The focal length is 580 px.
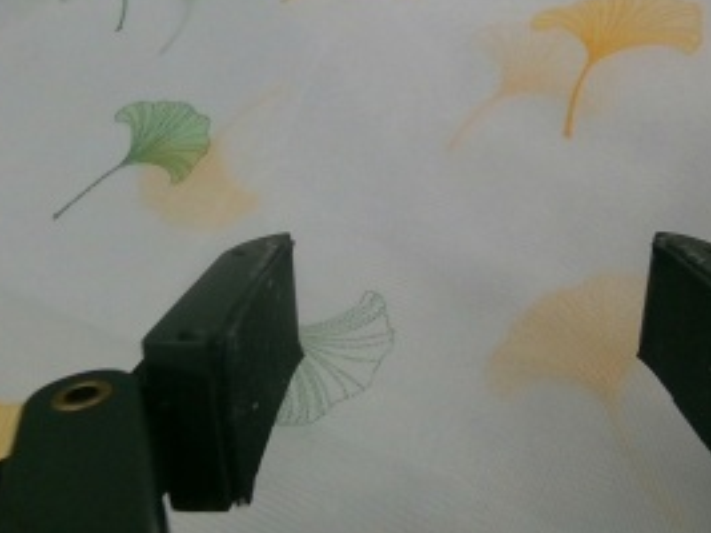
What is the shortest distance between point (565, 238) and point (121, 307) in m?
0.14

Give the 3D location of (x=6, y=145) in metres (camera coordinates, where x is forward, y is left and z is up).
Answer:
(0.252, 0.138, 0.049)

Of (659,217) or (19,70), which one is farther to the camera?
(19,70)

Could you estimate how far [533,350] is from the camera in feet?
0.48

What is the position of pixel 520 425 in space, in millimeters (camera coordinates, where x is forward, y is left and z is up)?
(138, -41, -39)

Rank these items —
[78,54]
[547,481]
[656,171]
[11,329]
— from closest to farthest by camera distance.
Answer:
[547,481], [656,171], [11,329], [78,54]

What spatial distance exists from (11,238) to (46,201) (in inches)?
0.68

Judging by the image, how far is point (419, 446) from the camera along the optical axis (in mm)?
144

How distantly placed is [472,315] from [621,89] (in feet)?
0.30

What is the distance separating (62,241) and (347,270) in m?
0.11

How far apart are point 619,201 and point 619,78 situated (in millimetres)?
49

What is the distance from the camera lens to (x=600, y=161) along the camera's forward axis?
166 mm

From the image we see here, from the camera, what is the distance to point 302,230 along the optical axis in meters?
0.19

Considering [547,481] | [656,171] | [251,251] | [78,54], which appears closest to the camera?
[251,251]

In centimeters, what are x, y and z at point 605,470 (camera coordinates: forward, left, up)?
(12.7, -5.8, -4.7)

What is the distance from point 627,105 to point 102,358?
7.02 inches

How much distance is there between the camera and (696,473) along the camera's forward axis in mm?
120

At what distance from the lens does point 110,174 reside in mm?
225

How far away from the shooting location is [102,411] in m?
0.07

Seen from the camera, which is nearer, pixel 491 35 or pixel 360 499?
pixel 360 499

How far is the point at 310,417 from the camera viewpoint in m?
0.16

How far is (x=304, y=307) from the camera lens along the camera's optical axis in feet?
0.57

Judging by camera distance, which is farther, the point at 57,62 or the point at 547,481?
the point at 57,62
